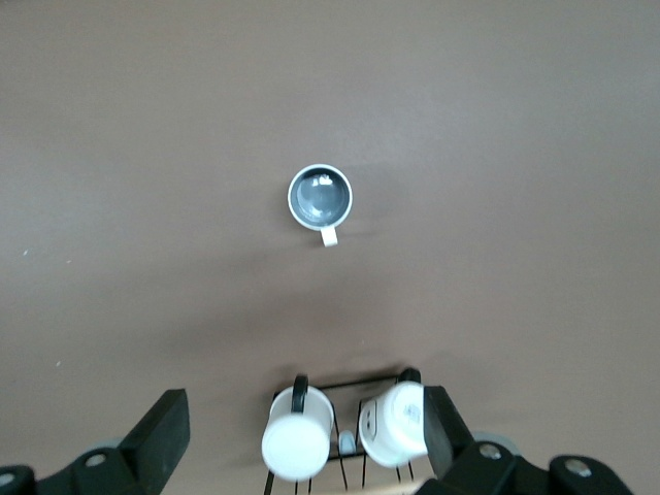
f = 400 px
I'd like to know the vertical offset, gripper frame, from my fingers' line to the cup near (320, 190). Roughly is fine.
Up: 0.10 m.
How far forward, along the gripper's axis, is the cup near (320, 190) from the tips of the jaws? Roughly is fine.
About 0.43 m.
